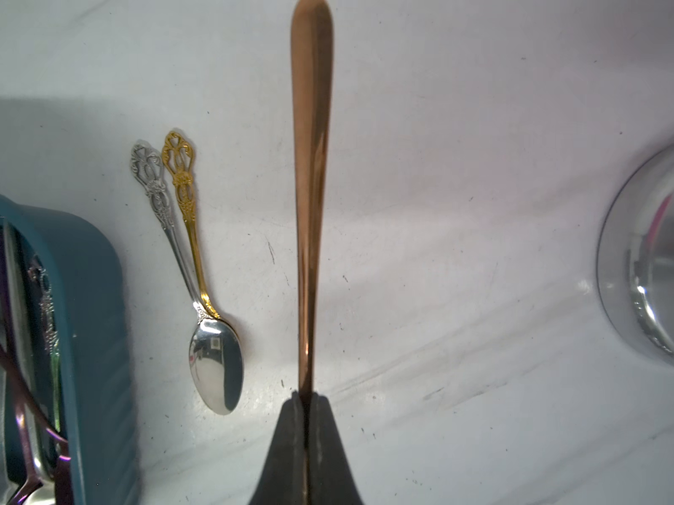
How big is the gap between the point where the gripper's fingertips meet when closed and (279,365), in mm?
103

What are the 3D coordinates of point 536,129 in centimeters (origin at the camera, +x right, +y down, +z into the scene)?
(12.8, -7.4, 20.0)

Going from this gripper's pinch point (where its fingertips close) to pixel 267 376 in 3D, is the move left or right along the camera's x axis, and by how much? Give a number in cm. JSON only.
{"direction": "left", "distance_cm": 3.8}

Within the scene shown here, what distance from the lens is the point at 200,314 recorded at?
17.8cm

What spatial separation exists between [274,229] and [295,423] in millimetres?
123

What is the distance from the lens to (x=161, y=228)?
6.79 inches

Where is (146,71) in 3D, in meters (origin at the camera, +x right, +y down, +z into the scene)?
(-0.118, -0.105, 0.163)

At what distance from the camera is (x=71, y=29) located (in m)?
0.15

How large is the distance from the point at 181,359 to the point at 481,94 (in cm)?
25.6

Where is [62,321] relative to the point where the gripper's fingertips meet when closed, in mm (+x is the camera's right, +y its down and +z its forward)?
(-111, -22, 18)

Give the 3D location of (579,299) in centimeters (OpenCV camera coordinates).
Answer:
(16.6, 3.0, 21.6)

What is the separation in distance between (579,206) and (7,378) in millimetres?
394

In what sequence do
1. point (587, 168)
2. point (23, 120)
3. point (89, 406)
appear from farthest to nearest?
1. point (587, 168)
2. point (23, 120)
3. point (89, 406)

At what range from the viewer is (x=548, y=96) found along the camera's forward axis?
0.20 m

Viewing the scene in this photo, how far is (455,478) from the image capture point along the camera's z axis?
21.7cm

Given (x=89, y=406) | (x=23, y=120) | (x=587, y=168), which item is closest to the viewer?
(x=89, y=406)

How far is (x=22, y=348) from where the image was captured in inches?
6.19

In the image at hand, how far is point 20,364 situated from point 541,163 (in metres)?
0.36

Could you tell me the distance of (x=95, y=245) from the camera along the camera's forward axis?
0.15 m

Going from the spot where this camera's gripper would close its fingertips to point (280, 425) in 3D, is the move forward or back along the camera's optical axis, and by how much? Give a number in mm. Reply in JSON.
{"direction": "back", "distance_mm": 20}

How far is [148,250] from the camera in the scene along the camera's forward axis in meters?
0.17

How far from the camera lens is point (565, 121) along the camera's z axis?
20.2 cm

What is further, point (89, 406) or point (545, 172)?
point (545, 172)

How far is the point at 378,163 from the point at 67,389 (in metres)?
0.20

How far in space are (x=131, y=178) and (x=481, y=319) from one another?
0.25m

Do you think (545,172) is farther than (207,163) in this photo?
Yes

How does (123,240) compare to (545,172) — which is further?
(545,172)
